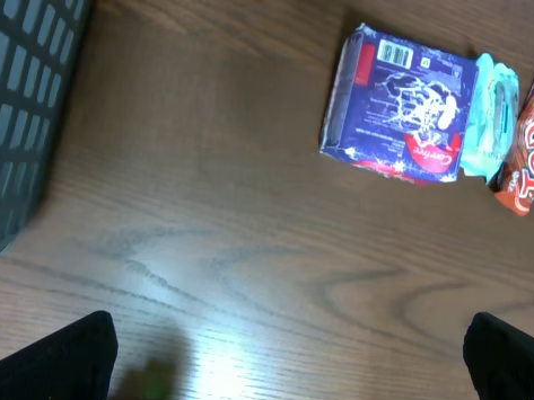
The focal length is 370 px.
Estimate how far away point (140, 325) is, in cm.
36.0
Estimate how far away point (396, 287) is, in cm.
40.7
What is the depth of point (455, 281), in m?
0.42
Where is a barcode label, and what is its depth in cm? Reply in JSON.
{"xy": [393, 54], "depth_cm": 32.8}
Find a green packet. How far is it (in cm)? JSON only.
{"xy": [493, 110], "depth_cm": 36.9}
